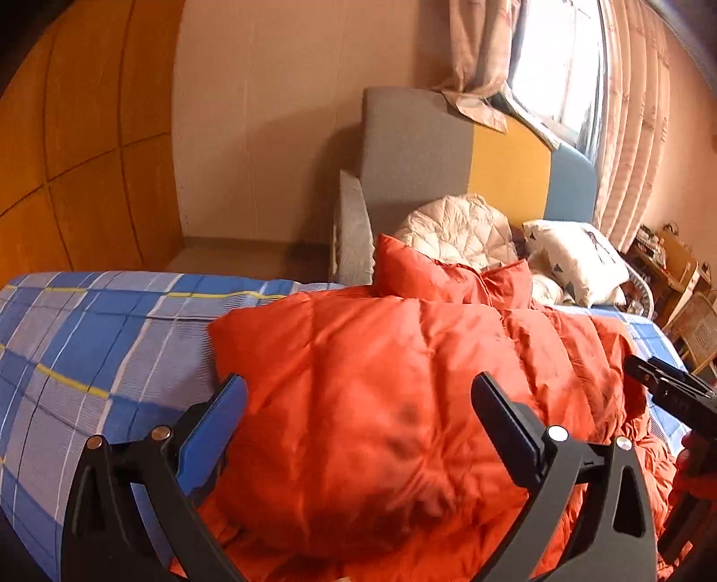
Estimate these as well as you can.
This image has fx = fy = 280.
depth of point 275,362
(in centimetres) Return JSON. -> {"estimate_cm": 17.0}
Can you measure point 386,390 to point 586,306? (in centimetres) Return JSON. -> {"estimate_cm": 75.4}
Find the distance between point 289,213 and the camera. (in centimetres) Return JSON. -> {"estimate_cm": 122.6}
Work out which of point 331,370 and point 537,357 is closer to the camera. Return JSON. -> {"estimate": "point 331,370"}
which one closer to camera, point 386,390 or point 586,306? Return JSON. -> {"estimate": "point 386,390"}
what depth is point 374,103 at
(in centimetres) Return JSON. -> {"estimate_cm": 73.6}
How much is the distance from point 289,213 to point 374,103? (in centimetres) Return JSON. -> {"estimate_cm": 65.9}
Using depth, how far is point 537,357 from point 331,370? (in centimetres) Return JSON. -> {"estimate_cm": 17.1}
